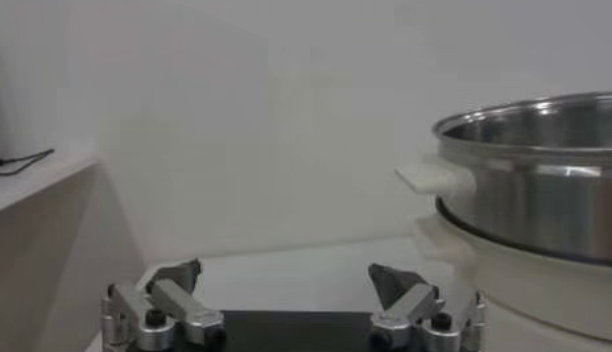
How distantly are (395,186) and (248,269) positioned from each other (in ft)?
0.880

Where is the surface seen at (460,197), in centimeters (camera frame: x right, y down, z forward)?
(11.7, 1.6, 34.2)

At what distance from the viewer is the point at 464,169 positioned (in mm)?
338

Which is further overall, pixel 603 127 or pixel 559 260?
pixel 603 127

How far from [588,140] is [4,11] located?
844 millimetres

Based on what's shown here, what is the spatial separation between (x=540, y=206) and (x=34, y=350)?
0.904m

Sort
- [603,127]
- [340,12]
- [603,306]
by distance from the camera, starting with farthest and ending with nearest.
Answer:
[340,12]
[603,127]
[603,306]

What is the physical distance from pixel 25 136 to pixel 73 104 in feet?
0.349

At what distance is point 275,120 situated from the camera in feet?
2.281

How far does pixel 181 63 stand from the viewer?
0.676 meters

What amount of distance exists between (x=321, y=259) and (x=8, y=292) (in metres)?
0.596

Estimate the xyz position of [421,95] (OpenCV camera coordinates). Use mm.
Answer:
(176, -124, 682)

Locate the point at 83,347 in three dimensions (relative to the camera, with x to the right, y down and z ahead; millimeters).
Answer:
(-425, 327, 799)

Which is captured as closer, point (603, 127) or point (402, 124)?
point (603, 127)

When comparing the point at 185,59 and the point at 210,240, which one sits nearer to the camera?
the point at 185,59

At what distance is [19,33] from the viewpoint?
2.186 feet

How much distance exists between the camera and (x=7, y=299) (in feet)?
2.548

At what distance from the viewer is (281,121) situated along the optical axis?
0.696 m

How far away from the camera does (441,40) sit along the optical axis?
66.2 cm

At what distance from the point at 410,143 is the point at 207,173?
333 millimetres

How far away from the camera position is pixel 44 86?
0.686 m

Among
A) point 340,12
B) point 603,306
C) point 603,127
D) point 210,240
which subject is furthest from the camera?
point 210,240

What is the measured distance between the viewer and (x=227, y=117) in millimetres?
695
